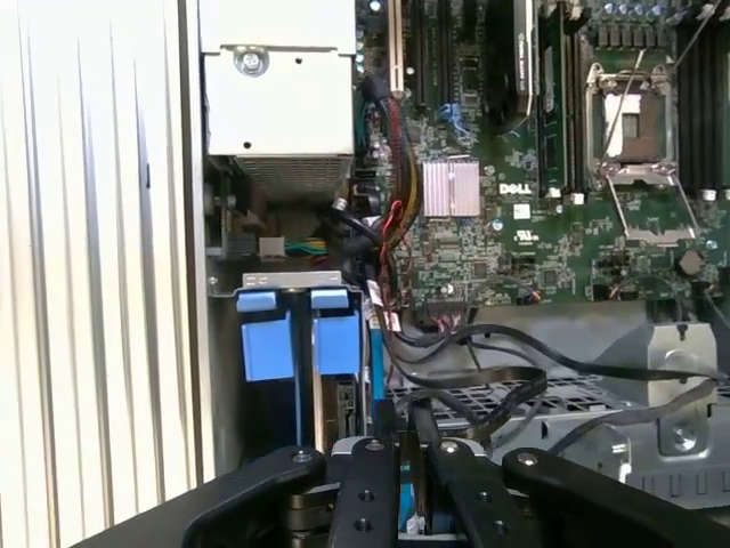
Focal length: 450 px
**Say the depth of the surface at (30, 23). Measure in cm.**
~33.4 centimetres

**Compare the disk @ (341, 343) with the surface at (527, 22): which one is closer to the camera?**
the disk @ (341, 343)

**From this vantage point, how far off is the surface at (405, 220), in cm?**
~28.8 centimetres

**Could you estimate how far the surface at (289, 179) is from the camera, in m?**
~0.249 metres

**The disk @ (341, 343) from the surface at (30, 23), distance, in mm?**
~348 millimetres

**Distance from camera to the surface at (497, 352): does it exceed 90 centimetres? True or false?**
false

